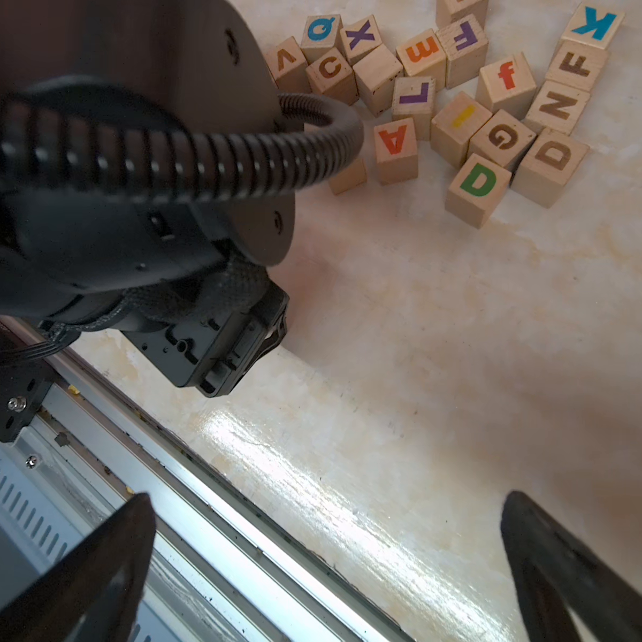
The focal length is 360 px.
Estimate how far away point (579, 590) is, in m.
0.067
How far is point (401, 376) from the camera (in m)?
0.253
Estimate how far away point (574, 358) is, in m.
0.228
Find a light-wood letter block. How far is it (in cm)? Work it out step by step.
Pixel: (555, 154)
Edges: (527, 153), (569, 179)
Size in pixels = sqrt((569 - 527)^2 + (179 - 153)^2) = 49 px
True size ≈ 3.0 cm
Distance = focal length * true size / size in pixels = 360 * 3.0 / 49 = 22.0 cm
